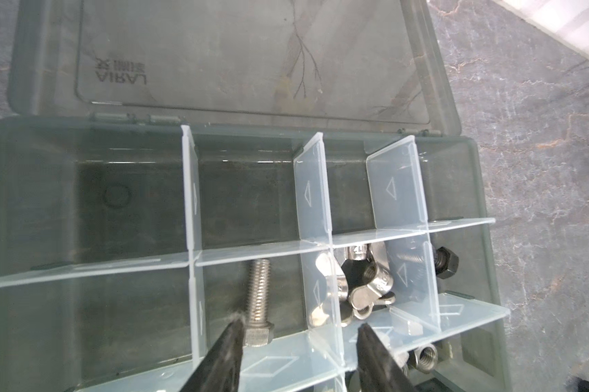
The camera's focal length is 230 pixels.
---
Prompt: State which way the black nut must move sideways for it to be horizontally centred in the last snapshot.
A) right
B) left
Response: B

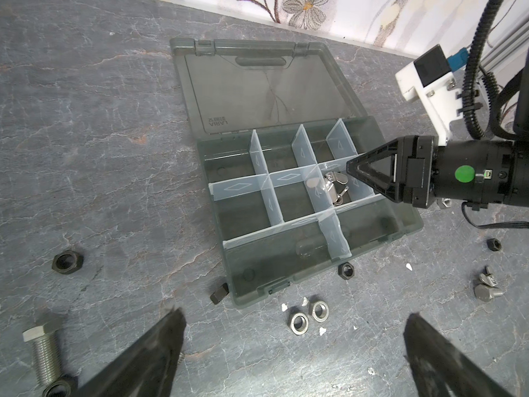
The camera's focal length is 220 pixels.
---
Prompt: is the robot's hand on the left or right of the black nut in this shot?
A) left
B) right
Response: B

